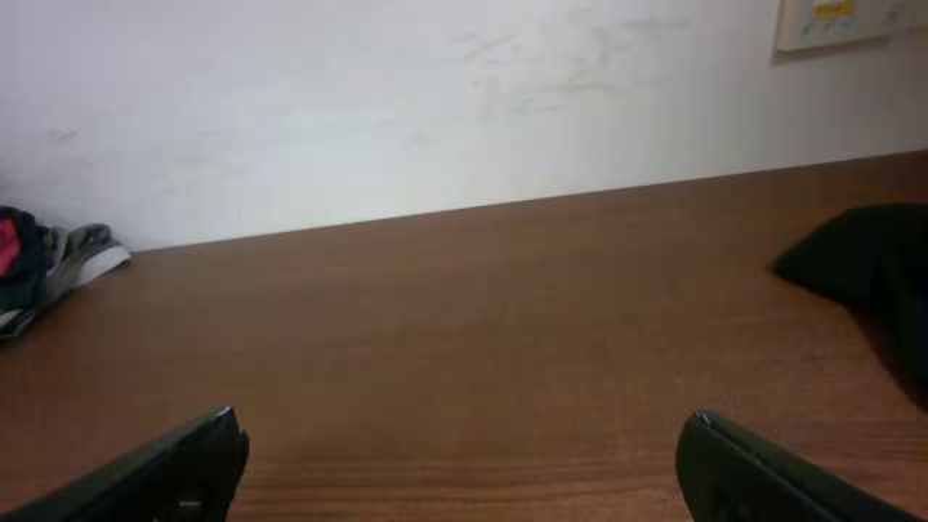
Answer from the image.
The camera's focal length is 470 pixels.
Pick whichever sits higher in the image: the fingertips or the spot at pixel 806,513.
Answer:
the fingertips
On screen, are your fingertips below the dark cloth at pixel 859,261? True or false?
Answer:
true
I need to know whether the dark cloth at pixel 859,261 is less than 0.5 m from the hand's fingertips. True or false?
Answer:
true
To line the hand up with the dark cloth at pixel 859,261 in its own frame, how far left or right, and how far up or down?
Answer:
0.320 m right and 0.086 m down
